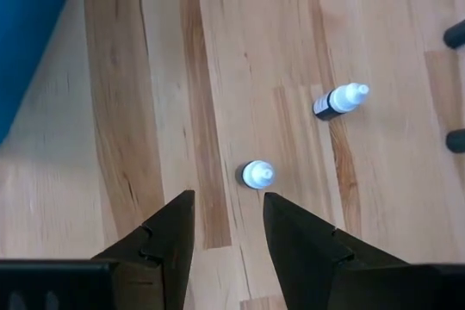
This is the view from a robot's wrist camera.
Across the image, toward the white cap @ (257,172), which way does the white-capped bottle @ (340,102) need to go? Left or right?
left
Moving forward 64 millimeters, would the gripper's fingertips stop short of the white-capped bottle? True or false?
true
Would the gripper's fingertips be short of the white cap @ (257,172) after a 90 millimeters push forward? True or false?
false
